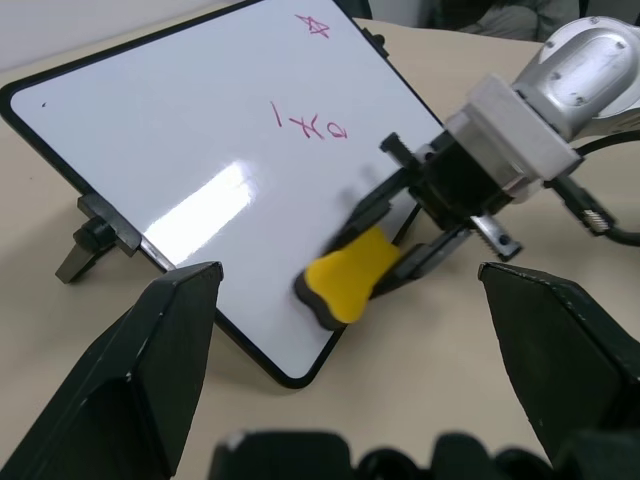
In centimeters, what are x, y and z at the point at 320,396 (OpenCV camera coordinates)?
(0.0, 8.0, 20.4)

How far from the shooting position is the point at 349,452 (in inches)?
1.94

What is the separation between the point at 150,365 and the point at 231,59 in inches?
9.34

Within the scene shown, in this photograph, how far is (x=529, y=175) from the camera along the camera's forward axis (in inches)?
6.42

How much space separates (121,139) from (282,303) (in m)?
0.115

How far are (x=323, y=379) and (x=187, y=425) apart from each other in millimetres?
141

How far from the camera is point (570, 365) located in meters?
0.069

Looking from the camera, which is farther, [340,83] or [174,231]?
[340,83]

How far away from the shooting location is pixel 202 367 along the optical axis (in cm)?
8.8

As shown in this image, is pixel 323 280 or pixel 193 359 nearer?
pixel 193 359

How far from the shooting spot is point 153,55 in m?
0.222

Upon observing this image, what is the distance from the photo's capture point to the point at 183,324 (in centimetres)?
7.6

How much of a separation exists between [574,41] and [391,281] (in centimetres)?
15.6

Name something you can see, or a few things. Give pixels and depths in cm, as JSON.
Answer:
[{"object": "red scribbles", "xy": [311, 128], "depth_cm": 26.9}, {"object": "star", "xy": [314, 24], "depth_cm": 31.4}]

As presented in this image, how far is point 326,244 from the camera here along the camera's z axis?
0.239 m

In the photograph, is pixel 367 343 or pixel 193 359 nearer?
pixel 193 359

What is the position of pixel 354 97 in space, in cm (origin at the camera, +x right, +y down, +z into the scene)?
(2.7, -11.3, 30.7)

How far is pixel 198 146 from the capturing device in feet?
0.709
